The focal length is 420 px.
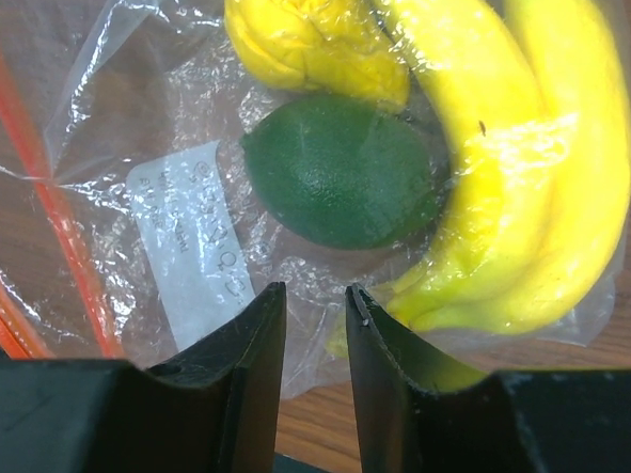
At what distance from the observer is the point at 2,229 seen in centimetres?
26.9

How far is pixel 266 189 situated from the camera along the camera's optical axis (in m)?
0.177

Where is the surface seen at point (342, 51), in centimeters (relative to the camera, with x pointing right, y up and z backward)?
(1.1, 7.5, -17.1)

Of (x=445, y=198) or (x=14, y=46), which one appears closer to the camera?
(x=445, y=198)

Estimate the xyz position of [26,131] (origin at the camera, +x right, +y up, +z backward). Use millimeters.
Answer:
(-174, 63, -252)

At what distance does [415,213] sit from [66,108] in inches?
8.31

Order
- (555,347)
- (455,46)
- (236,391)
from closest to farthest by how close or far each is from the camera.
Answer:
(236,391), (455,46), (555,347)

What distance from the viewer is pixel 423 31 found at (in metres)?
0.150

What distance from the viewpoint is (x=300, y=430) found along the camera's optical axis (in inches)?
10.46

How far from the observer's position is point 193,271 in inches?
9.88

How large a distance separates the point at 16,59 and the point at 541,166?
28.2 centimetres

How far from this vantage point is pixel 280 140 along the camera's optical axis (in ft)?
0.548

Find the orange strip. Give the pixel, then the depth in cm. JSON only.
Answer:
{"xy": [65, 223], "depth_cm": 26.0}

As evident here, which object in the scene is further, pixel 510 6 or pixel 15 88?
pixel 15 88

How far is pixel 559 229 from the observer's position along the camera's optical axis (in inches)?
6.08

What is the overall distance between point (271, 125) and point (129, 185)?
0.401 feet

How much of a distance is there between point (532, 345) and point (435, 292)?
0.319 ft

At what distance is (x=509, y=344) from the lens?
23.1 cm
